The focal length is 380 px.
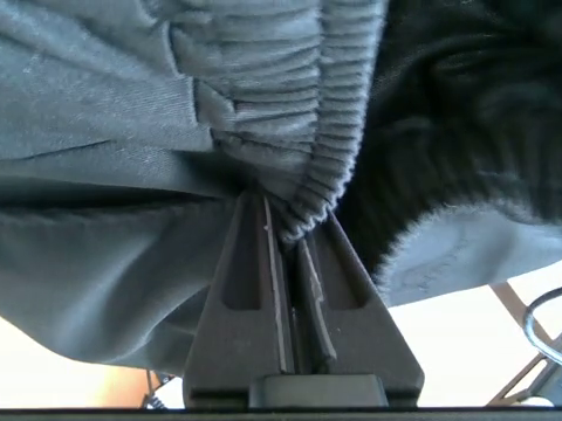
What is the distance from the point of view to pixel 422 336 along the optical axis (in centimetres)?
129.8

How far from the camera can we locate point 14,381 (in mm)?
893

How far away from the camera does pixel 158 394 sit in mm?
783

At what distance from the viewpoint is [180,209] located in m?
0.140

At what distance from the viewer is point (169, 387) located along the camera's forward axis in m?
0.798
